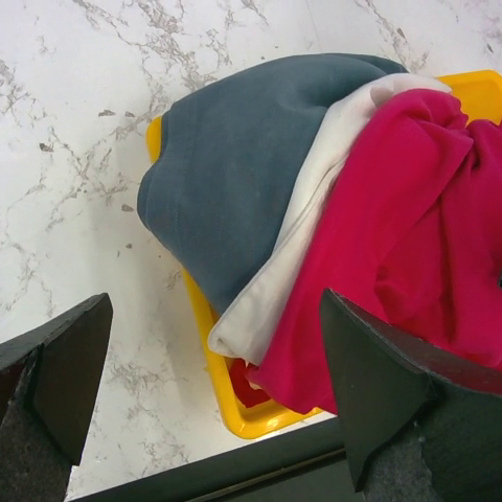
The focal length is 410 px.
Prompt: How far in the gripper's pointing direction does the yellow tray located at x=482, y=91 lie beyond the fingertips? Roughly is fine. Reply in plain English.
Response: To be level with the yellow tray, the gripper must still advance 304 millimeters.

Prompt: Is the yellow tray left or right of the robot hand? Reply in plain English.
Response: With respect to the fingers, the yellow tray is located on the right.

